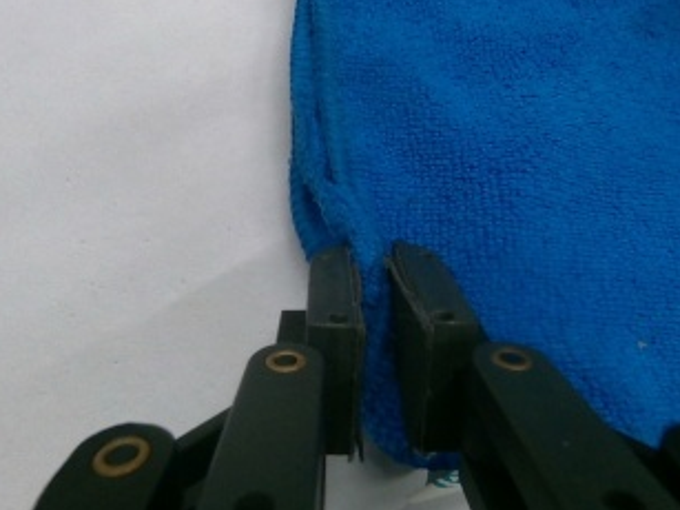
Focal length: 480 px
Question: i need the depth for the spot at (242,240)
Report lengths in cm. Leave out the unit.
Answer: 12

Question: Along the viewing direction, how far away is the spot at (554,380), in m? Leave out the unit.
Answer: 0.07

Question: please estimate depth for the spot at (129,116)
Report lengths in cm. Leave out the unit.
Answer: 13

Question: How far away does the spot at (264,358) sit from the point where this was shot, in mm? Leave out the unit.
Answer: 70

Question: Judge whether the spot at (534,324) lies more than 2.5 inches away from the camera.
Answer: Yes.

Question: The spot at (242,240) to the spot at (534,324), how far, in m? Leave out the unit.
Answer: 0.07

